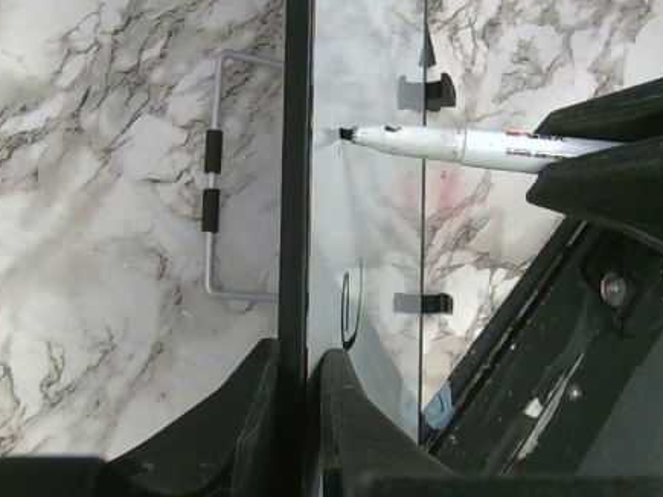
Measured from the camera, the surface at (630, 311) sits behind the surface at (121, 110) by 7.0in.
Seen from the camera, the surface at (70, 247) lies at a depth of 13.0in.
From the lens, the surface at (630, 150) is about 5.5in away.
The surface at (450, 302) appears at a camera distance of 17.2in.
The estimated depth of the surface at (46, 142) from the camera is 13.0in.
